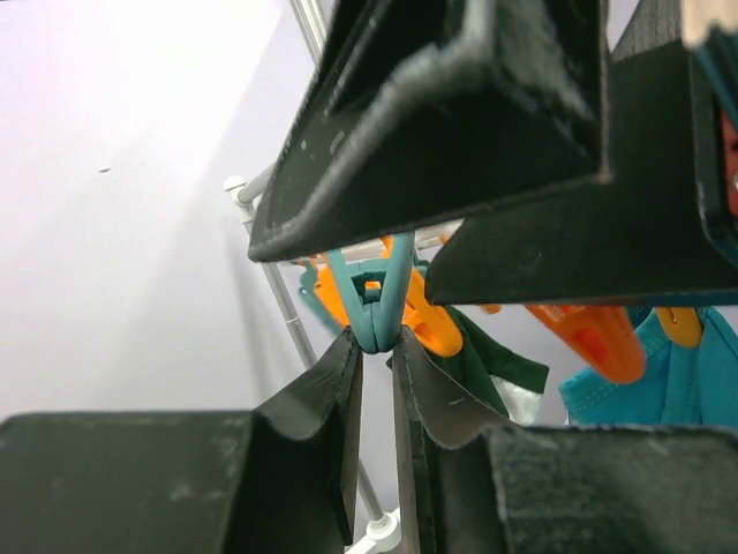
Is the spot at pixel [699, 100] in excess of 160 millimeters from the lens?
Nope
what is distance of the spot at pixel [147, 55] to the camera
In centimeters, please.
Approximately 64.0 centimeters
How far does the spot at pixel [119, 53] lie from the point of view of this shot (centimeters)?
Approximately 62.3 centimeters
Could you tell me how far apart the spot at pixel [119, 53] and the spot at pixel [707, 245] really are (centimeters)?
Approximately 74.8 centimeters
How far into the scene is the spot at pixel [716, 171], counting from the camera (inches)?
Approximately 3.5 inches
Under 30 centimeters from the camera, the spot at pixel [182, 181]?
Nope
